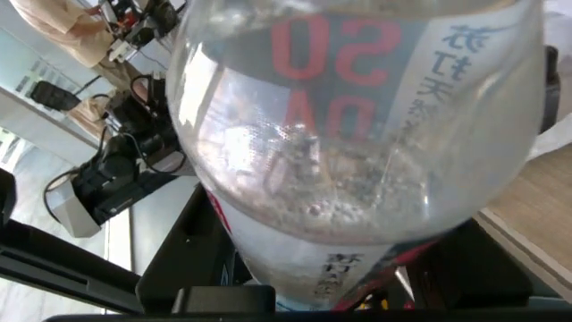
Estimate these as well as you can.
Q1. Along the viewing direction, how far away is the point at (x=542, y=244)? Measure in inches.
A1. about 13.3 inches

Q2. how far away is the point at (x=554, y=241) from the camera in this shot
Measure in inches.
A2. about 13.3 inches

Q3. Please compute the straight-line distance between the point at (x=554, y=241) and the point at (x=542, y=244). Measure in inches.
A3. about 0.6 inches

